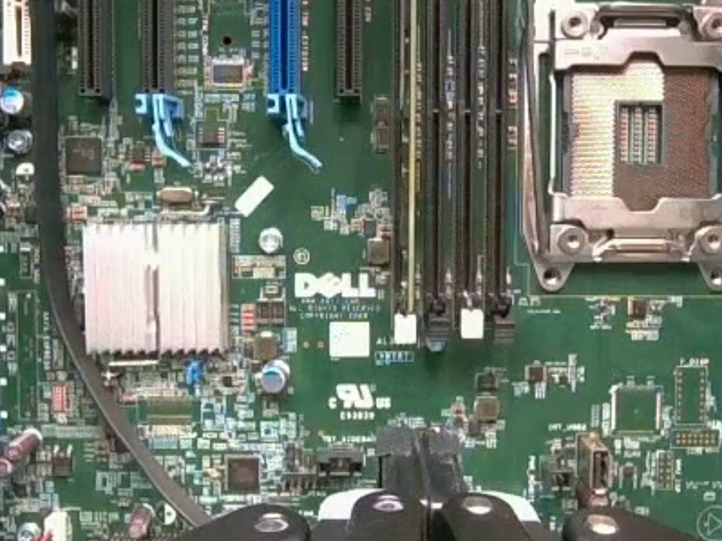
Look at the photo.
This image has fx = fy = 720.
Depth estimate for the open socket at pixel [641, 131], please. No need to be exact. The camera is 0.23 meters from the open socket at pixel [641, 131].
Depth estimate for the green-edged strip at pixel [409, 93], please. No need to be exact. The camera is 0.23 meters from the green-edged strip at pixel [409, 93].
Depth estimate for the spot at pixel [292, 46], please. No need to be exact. The camera is 0.22 meters from the spot at pixel [292, 46].
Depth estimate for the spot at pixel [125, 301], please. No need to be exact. The camera is 0.23 meters from the spot at pixel [125, 301].
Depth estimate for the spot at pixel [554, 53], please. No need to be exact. The camera is 0.22 meters from the spot at pixel [554, 53].
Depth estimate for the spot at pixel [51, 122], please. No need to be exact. The camera is 0.22 meters from the spot at pixel [51, 122].
